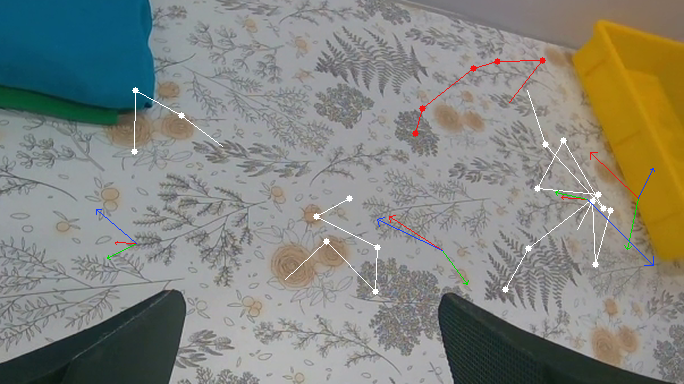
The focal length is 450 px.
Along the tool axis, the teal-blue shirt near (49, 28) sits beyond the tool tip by 24.3 centimetres.
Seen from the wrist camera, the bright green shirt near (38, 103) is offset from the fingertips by 21.0 centimetres left.
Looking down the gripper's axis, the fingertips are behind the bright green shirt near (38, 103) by 21.7 centimetres.
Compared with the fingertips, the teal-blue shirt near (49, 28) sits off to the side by 19.1 centimetres left.
